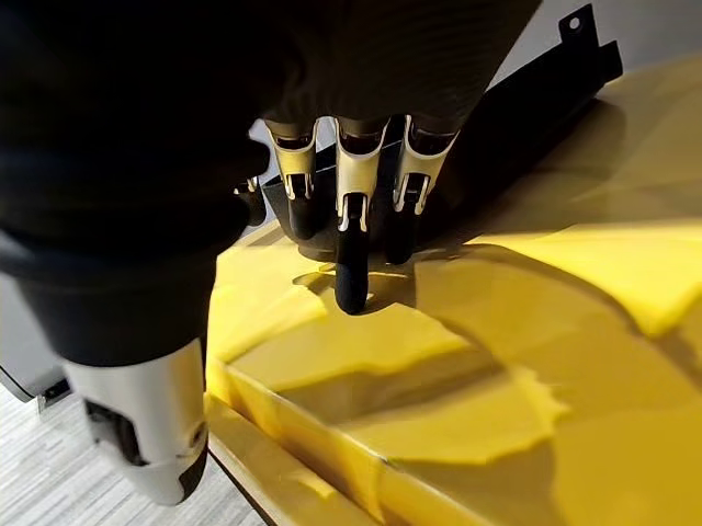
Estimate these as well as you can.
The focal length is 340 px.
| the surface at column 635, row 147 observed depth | 20 cm. |
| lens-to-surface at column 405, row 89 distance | 7 cm. |
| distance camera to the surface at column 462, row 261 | 17 cm. |
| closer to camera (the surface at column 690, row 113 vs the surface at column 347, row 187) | The surface at column 347, row 187. |
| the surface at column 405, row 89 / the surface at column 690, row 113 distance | 25 cm. |
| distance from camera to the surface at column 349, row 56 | 6 cm. |
